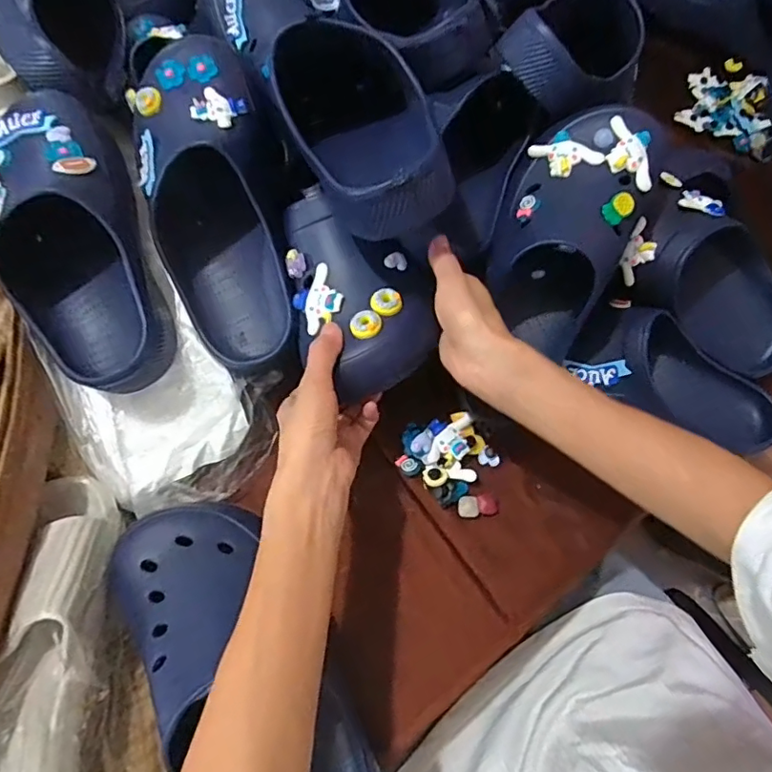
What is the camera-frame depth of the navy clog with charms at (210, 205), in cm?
44.9
